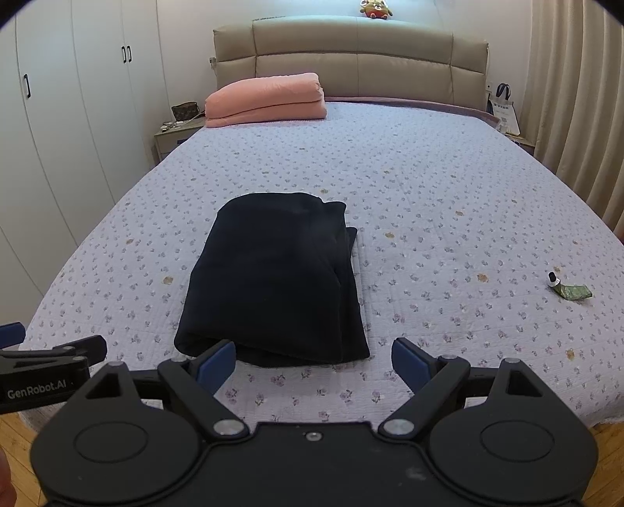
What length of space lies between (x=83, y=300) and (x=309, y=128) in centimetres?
108.5

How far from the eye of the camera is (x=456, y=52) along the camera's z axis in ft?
4.61

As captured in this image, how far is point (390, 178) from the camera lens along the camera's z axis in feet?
2.50

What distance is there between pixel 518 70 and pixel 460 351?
2.54 meters

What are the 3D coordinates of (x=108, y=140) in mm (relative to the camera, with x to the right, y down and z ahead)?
(-1261, -802, 1285)

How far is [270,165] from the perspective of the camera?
837 mm

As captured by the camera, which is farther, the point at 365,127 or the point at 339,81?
the point at 339,81

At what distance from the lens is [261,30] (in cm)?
139.2

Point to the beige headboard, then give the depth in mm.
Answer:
[351,58], 1504 mm

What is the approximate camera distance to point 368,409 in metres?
0.31

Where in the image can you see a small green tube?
[569, 289]

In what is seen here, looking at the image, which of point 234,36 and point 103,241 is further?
point 234,36

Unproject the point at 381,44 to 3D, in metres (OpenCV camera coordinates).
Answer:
(0.423, -1.496, 1.438)

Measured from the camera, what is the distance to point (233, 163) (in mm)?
864

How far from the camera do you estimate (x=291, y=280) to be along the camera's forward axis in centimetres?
37.7

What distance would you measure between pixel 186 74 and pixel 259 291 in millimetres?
2309

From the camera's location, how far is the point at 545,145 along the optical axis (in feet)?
4.89

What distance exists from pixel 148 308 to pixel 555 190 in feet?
4.37

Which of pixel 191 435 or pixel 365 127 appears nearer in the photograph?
pixel 191 435
